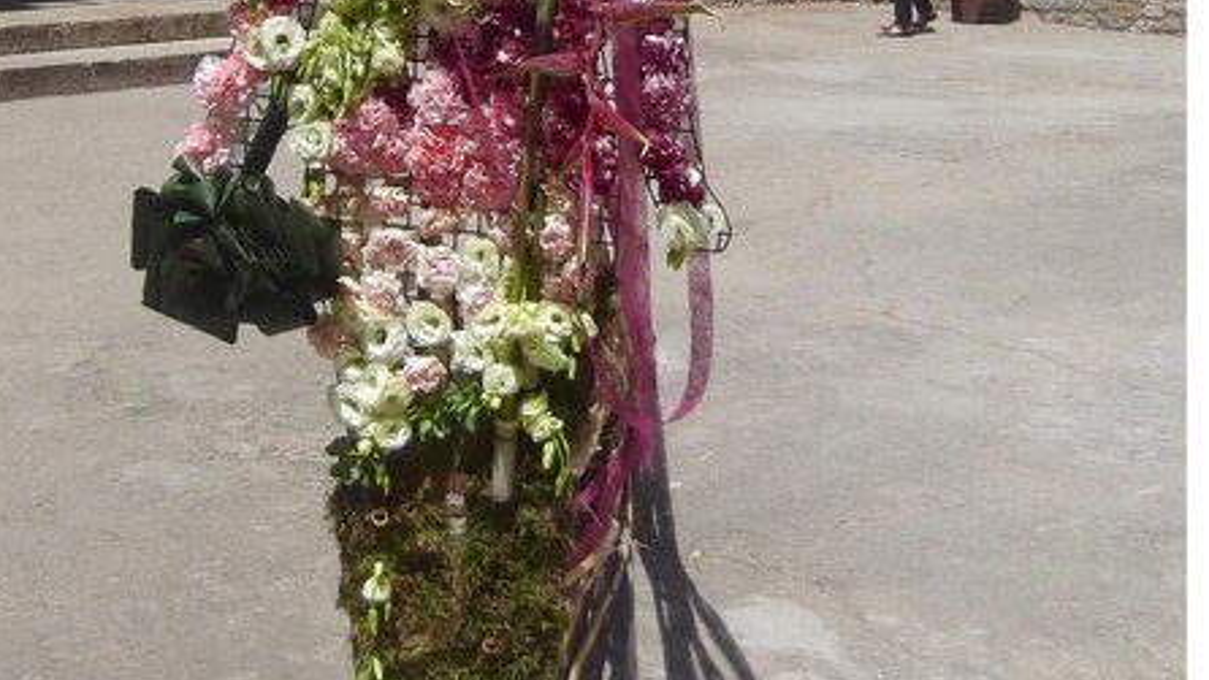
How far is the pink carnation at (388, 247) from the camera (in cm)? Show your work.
Endpoints: (362, 250), (415, 250)
True span ≈ 7.1 cm
Apparent span = 415 - 362 = 53 px
Focal length ≈ 2330 px
Distance = focal length × true span / apparent span = 2330 × 7.1 / 53 = 312.1 cm
